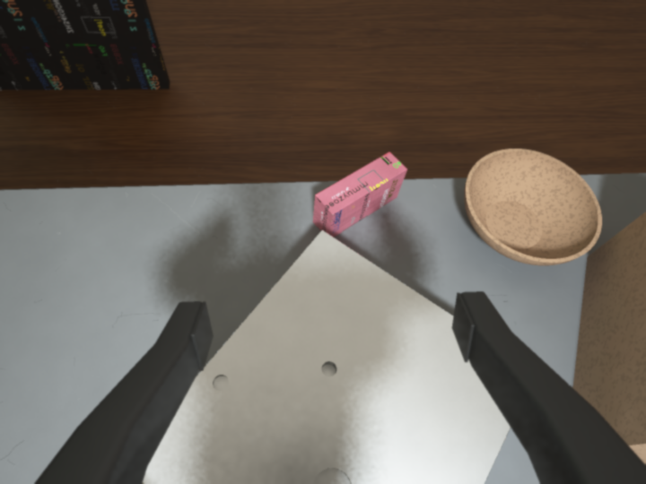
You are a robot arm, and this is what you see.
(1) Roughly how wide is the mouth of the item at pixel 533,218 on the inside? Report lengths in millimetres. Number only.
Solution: 94
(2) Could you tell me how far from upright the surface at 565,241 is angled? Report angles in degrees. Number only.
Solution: 45
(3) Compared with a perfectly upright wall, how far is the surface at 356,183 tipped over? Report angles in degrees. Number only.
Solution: 90
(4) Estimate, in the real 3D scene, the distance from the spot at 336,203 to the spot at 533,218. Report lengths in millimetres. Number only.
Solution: 166
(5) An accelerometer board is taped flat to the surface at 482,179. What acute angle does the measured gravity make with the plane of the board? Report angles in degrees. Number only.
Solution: 38
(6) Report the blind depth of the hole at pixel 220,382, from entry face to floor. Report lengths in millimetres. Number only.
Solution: 3
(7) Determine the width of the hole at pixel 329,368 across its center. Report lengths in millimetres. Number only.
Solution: 9
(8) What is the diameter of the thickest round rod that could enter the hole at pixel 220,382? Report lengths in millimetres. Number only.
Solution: 9
